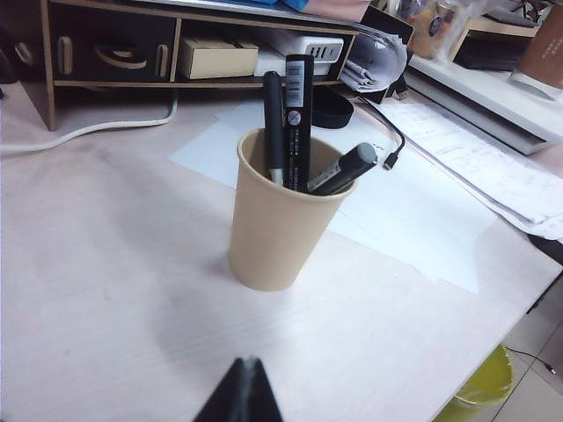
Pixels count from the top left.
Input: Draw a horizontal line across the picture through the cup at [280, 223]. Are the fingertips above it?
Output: no
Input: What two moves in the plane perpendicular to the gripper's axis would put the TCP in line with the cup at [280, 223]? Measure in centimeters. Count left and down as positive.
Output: (-0.3, 3.4)
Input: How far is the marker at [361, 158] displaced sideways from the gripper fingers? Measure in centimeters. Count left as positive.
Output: -4.4
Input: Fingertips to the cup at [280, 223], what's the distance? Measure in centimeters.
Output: 13.0
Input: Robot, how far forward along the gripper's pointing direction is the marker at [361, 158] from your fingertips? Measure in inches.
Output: 4.9
